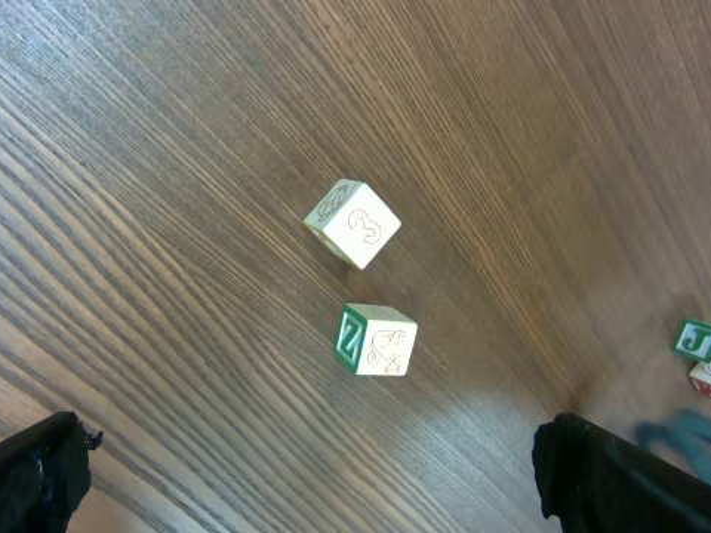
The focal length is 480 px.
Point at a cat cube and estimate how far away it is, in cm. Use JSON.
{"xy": [353, 222], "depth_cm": 22.3}
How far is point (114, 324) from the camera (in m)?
0.225
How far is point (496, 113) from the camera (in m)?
0.273
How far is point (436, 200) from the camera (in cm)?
27.2
